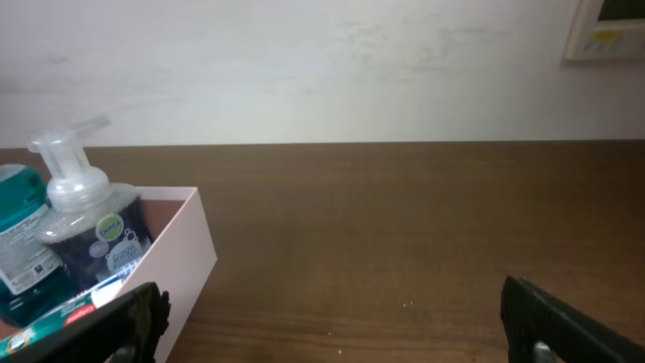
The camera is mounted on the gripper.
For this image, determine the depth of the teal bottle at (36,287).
Around 0.285 meters
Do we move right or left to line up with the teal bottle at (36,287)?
Left
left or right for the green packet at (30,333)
Left
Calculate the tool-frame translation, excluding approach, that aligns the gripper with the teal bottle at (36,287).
Left: 0.250 meters; down: 0.133 meters
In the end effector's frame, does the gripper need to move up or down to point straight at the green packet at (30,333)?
Down
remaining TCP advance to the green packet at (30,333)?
Around 0.104 meters
